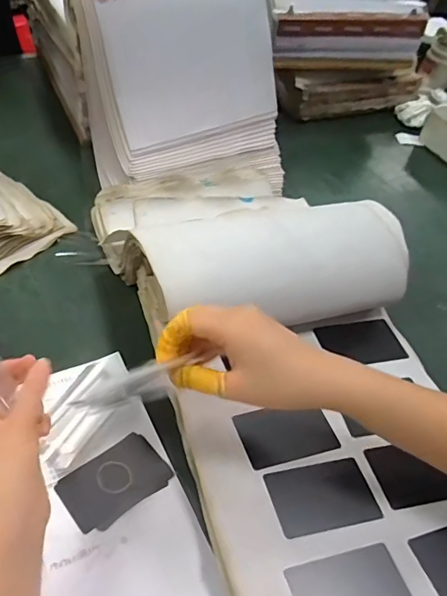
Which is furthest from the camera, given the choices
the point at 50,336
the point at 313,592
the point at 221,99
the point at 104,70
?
the point at 221,99

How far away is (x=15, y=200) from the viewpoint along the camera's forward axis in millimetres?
646

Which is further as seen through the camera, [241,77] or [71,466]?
[241,77]

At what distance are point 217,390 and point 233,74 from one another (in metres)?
0.546

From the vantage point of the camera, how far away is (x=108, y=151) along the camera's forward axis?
72.0 centimetres

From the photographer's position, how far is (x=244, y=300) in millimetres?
439

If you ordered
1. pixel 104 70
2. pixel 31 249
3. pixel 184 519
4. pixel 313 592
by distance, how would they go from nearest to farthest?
pixel 313 592 < pixel 184 519 < pixel 31 249 < pixel 104 70

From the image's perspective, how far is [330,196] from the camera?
0.774 m

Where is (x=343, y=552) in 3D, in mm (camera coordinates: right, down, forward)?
(90, 196, 371)

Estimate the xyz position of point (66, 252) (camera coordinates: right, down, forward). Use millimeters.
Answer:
(-208, -58, 604)

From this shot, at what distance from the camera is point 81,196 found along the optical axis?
0.697 m

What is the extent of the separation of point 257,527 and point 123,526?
4.59 inches

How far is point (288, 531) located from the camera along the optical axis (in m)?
0.378

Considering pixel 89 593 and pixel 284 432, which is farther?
pixel 284 432

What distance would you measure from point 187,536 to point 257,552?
0.065 metres

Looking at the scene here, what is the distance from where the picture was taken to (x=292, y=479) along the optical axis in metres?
0.407

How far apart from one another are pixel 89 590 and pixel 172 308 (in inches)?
9.47

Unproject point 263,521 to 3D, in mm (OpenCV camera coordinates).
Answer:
(30, 180, 379)

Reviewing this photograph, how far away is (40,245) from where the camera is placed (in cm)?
60.9

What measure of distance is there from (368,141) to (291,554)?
75.7 centimetres

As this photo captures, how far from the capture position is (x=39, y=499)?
31.1 centimetres

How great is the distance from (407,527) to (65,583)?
276 mm

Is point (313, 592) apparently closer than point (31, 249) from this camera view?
Yes
